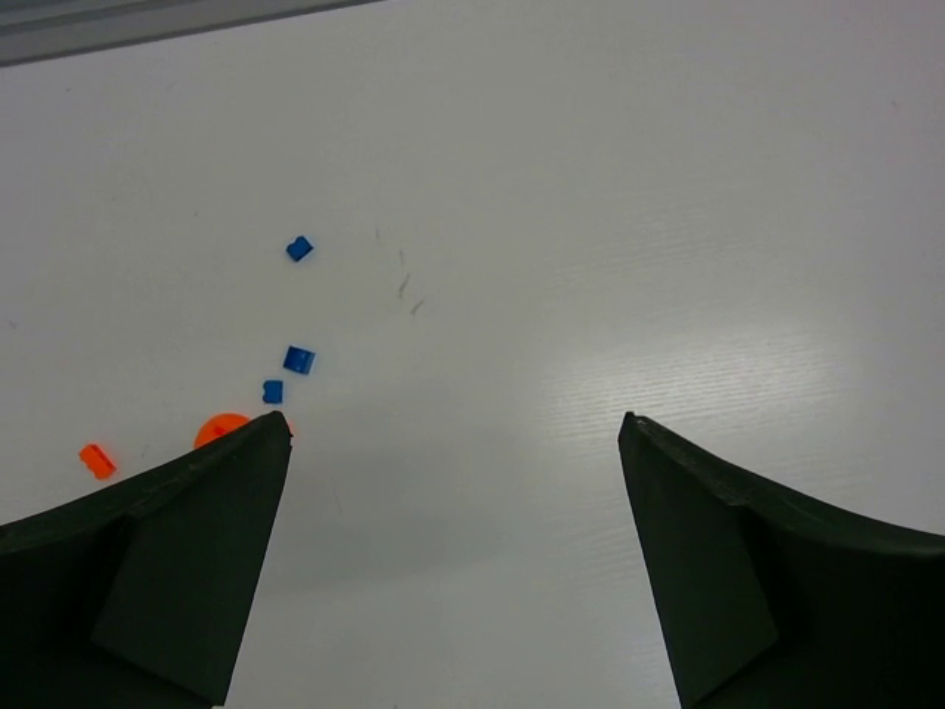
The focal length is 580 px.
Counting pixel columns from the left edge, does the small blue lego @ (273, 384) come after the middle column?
no
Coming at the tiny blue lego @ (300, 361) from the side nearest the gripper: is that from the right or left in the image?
right
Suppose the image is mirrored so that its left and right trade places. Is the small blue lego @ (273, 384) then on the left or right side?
right
